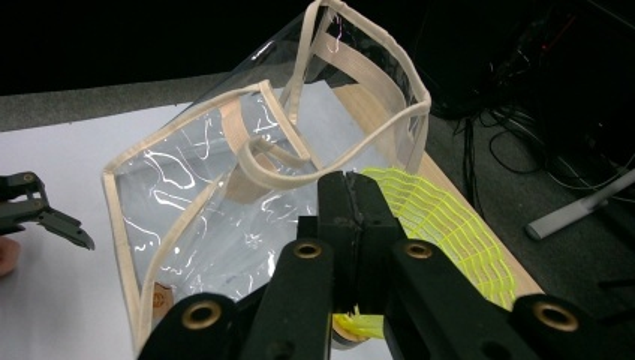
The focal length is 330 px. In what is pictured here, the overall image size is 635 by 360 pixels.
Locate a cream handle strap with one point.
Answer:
(262, 161)

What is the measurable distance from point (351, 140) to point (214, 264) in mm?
260

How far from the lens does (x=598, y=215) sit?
1394 mm

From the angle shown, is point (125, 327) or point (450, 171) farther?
point (450, 171)

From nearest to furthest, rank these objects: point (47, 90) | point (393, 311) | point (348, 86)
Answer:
point (393, 311) → point (348, 86) → point (47, 90)

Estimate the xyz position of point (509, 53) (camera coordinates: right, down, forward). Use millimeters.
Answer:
(925, -605, 1549)

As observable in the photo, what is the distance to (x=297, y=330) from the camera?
0.170 ft

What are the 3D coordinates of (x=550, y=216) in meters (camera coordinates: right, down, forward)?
(0.933, 0.149, 1.292)

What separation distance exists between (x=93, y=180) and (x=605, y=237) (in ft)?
5.717

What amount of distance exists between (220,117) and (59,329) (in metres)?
0.244

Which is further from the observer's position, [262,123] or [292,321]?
[262,123]

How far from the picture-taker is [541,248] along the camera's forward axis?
123.4cm

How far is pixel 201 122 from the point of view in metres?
0.354

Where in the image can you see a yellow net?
(441, 218)

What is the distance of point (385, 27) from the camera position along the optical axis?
132.9 cm

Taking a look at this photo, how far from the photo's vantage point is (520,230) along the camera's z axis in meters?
1.269

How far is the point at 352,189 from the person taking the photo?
0.353 ft

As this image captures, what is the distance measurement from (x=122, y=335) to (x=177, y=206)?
0.133m

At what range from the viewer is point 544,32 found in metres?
1.499
